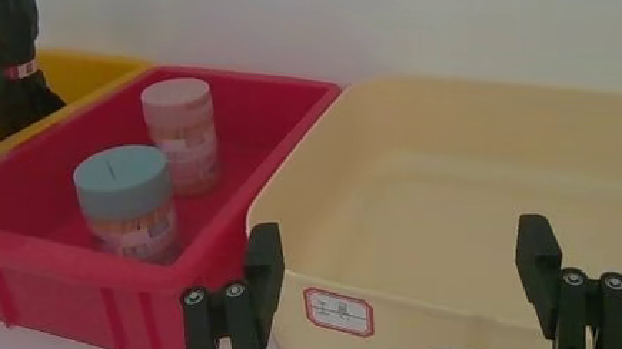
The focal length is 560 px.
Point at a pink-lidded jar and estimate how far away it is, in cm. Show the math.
Position in the image: (179, 116)
Endpoints: (173, 79), (189, 193)
Apparent span = sqrt((189 - 173)^2 + (193 - 79)^2) = 115 px
Actual span: about 8.7 cm
Depth = focal length * actual span / apparent span = 560 * 8.7 / 115 = 42.4 cm
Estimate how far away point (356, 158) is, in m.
0.442
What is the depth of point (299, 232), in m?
0.352
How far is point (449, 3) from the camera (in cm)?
43.5
